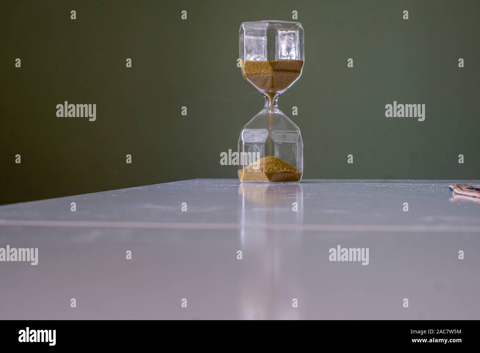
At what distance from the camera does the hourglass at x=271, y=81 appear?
Roughly 30.8 in from the viewpoint.
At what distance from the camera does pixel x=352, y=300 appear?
Roughly 15.9 in from the viewpoint.
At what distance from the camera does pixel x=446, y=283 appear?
Roughly 15.9 in from the viewpoint.
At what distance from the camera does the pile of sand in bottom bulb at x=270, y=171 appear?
Roughly 30.0 in from the viewpoint.
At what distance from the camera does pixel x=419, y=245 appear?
Roughly 16.5 in from the viewpoint.
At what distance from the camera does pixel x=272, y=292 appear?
Roughly 16.0 in from the viewpoint.
